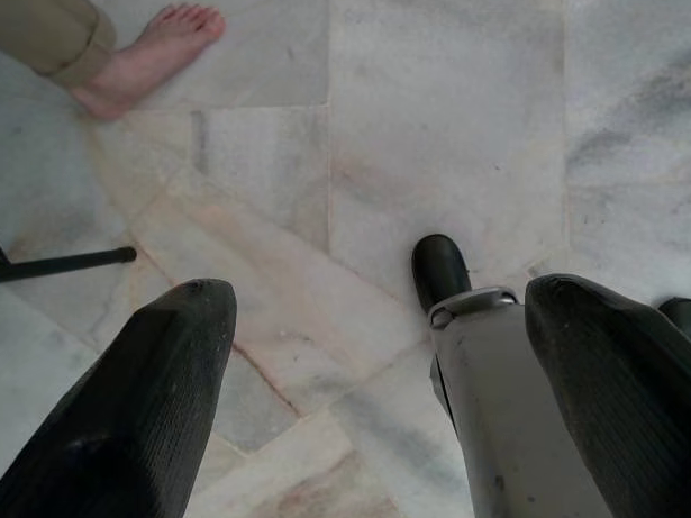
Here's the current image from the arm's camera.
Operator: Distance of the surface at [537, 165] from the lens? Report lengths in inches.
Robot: ~24.5 inches
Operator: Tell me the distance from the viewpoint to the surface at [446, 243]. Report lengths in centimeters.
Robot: ~61.6 centimeters
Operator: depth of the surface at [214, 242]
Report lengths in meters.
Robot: ~0.681 meters
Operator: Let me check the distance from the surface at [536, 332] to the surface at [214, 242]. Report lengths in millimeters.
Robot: ~632 millimeters
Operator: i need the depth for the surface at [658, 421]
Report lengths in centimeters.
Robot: ~6.0 centimeters
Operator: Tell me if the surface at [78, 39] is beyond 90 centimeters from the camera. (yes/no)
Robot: No
